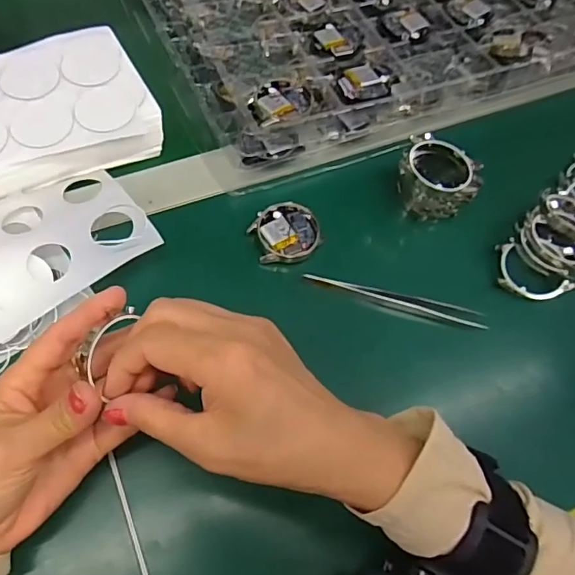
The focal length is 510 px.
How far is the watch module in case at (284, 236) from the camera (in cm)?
37.4
